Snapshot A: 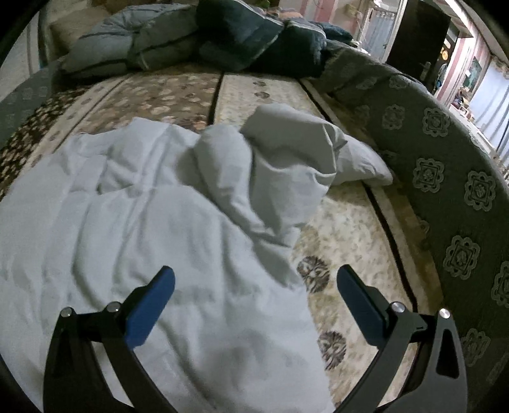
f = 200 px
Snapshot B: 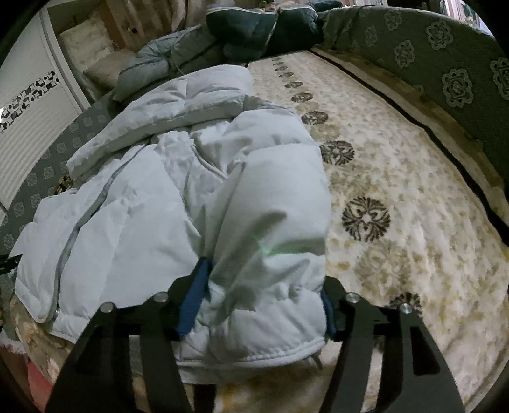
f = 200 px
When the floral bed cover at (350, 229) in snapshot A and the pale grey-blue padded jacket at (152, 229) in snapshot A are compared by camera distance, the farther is the floral bed cover.
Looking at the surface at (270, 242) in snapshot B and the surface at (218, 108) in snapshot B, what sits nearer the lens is the surface at (270, 242) in snapshot B.
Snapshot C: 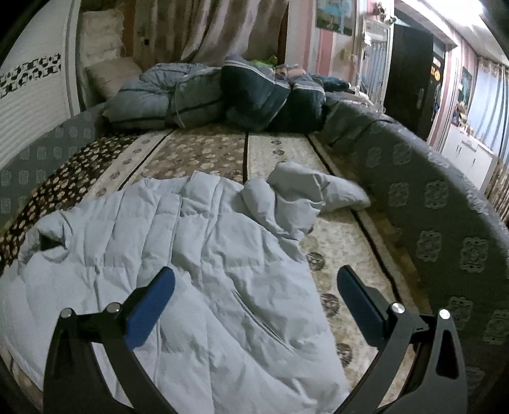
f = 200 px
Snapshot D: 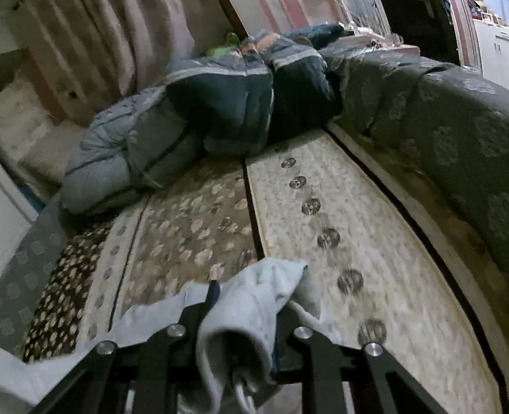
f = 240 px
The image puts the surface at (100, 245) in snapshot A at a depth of 0.152 metres.
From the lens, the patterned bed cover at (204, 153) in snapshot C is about 0.725 metres away.
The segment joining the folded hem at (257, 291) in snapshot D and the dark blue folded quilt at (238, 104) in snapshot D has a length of 0.705 metres.
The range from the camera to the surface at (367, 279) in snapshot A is 0.229 metres.
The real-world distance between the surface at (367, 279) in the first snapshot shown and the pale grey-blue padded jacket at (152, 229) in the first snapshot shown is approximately 0.278 metres.
